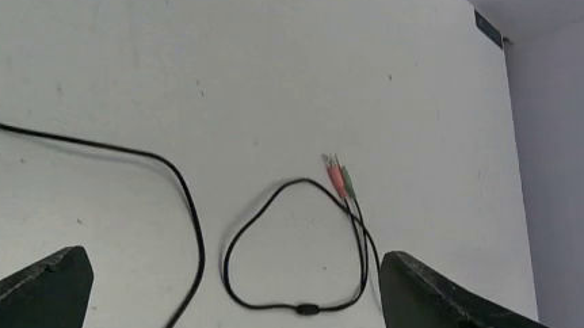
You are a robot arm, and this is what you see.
Is the plugs at (339, 174) to your left, gripper-wise? Return a boolean. -> False
Work out how far the plugs at (339, 174) is from the camera's viewpoint. [cm] A rough figure will do. -> 51 cm
